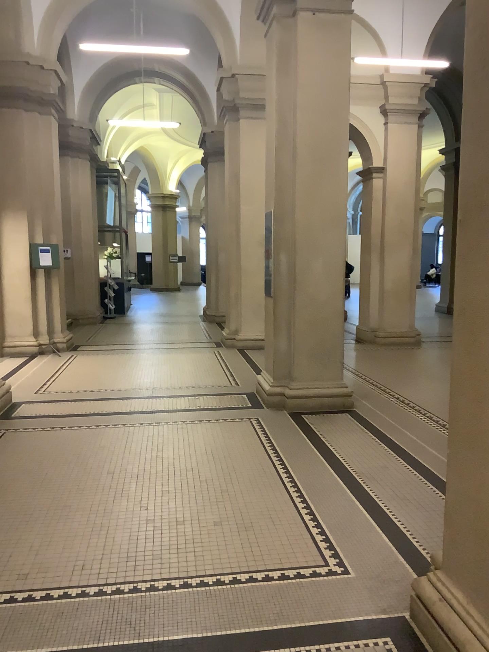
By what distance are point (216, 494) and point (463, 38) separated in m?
2.87

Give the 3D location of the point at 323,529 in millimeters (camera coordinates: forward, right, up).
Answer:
(3090, 456, -1203)

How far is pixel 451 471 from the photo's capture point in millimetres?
2172

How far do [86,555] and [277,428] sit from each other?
2438mm

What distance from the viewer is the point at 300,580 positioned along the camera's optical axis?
2.61 meters

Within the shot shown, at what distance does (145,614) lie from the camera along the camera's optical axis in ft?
7.78

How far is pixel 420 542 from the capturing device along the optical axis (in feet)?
9.78

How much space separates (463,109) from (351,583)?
7.03ft

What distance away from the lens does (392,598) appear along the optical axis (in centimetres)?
249

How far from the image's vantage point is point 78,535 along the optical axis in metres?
3.03

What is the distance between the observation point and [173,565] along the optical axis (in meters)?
2.74

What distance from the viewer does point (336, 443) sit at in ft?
14.9

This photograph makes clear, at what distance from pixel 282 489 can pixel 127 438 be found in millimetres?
1618

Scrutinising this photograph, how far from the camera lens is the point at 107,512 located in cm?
330

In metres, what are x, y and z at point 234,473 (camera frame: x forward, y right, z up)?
(3.92, -0.07, -1.12)

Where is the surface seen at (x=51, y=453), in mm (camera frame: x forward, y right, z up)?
(4281, -1522, -1063)
